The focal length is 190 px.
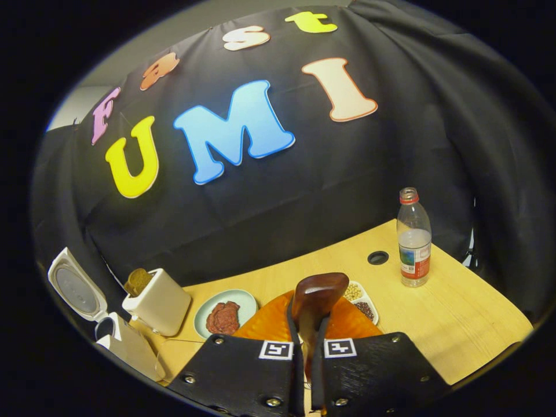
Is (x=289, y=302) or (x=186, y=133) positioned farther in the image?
(x=186, y=133)

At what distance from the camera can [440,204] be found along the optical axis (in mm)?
450

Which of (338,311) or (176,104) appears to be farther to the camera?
(176,104)

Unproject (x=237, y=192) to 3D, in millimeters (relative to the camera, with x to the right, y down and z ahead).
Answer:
(-121, -53, 537)

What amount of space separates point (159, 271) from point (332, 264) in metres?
0.50

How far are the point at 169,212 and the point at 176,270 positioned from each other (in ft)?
0.79

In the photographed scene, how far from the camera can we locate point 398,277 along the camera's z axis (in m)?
0.32

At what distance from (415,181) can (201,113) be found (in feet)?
2.39

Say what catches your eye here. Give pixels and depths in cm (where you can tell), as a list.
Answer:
- white holder (160, 304)
- plate (244, 304): 40.2 cm
- cooker (124, 341)
- water bottle (414, 237)

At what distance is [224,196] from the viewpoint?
0.54m

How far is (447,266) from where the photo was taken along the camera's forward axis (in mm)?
261

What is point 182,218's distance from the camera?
54.3 cm

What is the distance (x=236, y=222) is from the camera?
56.2cm

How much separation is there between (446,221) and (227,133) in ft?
2.65

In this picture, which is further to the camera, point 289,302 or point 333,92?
point 333,92

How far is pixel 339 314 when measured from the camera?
0.09m

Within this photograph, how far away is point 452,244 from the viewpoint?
0.47 metres

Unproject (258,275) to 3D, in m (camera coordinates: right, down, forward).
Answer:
(-0.066, 0.239, 0.549)
